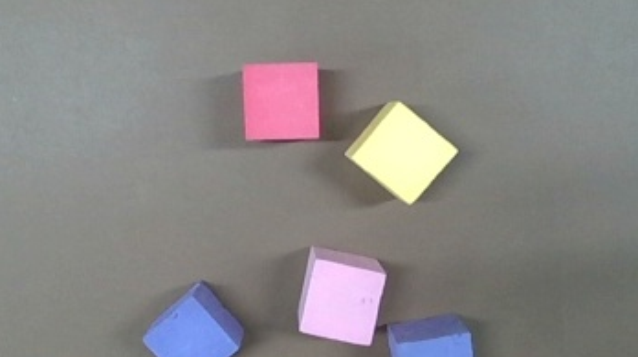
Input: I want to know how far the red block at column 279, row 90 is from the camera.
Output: Close to 56.5 cm.
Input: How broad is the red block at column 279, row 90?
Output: My estimate is 5.8 cm.
